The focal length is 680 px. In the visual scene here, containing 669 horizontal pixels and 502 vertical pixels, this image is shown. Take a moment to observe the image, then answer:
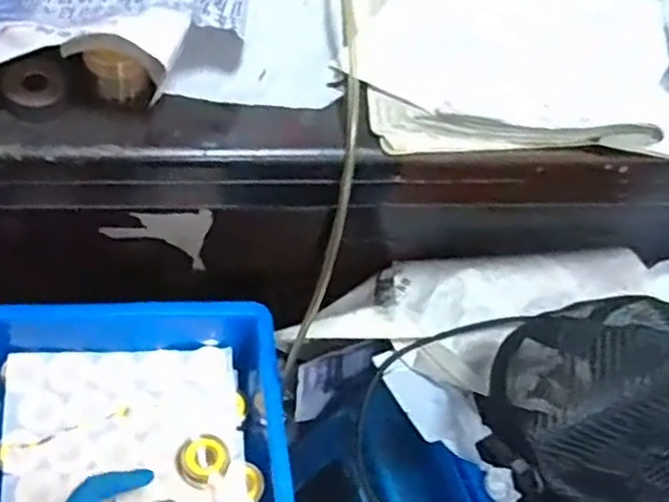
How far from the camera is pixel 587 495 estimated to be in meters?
0.483

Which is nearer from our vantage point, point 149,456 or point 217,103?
point 217,103

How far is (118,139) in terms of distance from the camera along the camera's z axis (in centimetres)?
42.8

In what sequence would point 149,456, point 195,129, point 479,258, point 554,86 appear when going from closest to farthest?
point 195,129, point 554,86, point 149,456, point 479,258

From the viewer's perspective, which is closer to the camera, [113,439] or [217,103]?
[217,103]

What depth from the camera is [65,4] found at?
1.362ft

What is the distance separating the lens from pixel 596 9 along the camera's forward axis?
0.553 metres

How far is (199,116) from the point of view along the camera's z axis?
452mm

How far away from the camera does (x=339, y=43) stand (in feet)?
1.637

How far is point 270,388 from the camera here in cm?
56.4

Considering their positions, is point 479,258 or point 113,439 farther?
point 479,258

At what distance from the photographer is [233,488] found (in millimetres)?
560

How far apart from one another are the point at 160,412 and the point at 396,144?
30.7 cm

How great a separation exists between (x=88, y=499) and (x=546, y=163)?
382 millimetres

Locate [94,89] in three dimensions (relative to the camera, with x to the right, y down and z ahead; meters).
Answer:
(-0.153, -0.103, 0.430)

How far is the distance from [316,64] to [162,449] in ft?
1.098

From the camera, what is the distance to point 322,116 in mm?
475

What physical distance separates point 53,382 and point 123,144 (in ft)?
0.856

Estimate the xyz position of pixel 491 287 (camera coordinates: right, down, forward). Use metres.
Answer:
(0.139, 0.037, 0.667)

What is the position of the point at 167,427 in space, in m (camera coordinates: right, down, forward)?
(-0.148, 0.156, 0.577)

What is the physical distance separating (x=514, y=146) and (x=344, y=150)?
0.108 m

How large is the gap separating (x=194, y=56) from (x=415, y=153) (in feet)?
0.519

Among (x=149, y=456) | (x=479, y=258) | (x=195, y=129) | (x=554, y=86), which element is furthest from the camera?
(x=479, y=258)
